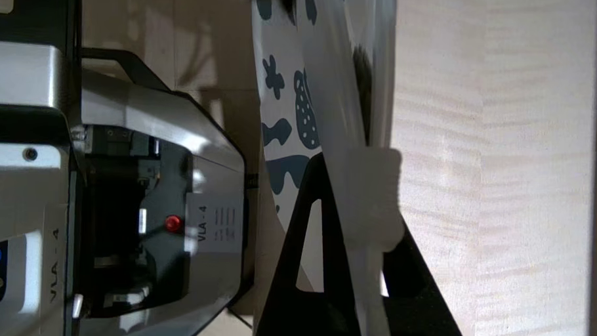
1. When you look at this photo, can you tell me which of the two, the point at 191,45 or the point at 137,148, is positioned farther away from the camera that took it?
the point at 191,45
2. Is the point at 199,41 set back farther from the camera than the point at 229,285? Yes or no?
yes
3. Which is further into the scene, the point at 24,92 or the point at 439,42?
the point at 24,92
